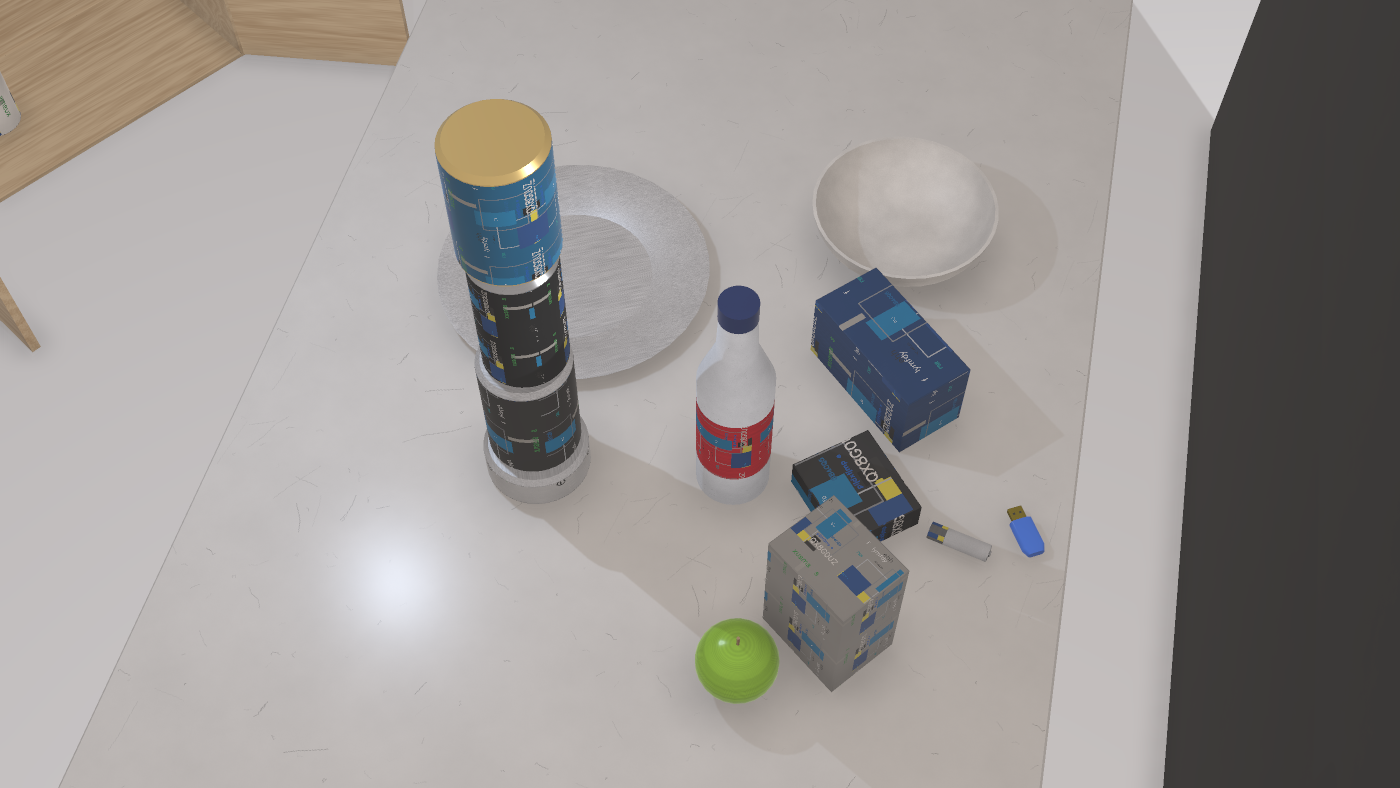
Distance from camera: which is greater, the box at [833, 592] or point [1171, 577]? Point [1171, 577]
quick check: point [642, 314] or the bottle at [735, 404] closer to cam? The bottle at [735, 404]
Depth estimate for the battery at [959, 541], please. Round it. Approximately 1.3 meters
